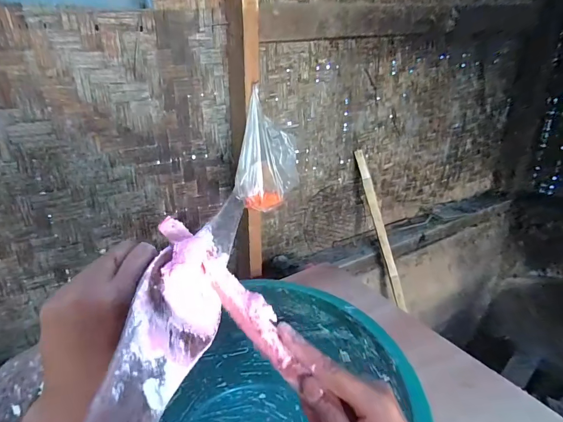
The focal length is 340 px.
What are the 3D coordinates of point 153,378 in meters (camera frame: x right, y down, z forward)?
(-0.069, 0.090, 0.177)

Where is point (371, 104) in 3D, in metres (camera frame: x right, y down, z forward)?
(0.292, -0.354, 1.173)

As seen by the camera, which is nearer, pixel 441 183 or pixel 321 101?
pixel 321 101

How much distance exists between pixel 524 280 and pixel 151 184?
1.762 meters

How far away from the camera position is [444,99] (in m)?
1.370

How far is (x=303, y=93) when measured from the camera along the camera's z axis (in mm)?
1019

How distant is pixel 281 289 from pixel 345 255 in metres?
0.733

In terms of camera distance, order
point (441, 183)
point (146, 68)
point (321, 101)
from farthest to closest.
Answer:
point (441, 183) > point (321, 101) > point (146, 68)

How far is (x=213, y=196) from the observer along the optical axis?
39.17 inches

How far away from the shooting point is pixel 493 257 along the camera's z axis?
1.744 meters

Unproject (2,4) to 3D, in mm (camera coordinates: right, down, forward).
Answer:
(-520, -386, 581)

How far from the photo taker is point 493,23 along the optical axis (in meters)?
1.368

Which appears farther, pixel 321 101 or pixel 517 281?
pixel 517 281

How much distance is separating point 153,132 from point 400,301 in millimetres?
1013

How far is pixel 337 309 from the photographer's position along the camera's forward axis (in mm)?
585

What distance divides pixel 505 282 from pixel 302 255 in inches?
45.87

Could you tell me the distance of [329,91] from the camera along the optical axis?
42.07 inches

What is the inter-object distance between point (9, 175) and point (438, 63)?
4.549 ft

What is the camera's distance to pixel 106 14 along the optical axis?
684 mm

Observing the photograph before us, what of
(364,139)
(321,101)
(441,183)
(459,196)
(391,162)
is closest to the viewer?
(321,101)

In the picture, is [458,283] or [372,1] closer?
[372,1]

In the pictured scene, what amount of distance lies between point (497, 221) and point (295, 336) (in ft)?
5.876

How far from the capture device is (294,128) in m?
1.036
